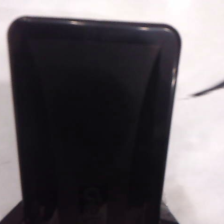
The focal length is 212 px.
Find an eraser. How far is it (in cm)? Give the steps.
Location: (94, 116)
Opposite edges: (15, 120), (170, 120)
Apparent size = 170 - 15 = 155 px
Actual size ~ 4.8 cm
Distance from the camera = focal length * actual size / apparent size = 212 * 4.8 / 155 = 6.6 cm
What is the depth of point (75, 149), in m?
0.068
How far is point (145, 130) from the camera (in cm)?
6.8
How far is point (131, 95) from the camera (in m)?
0.066
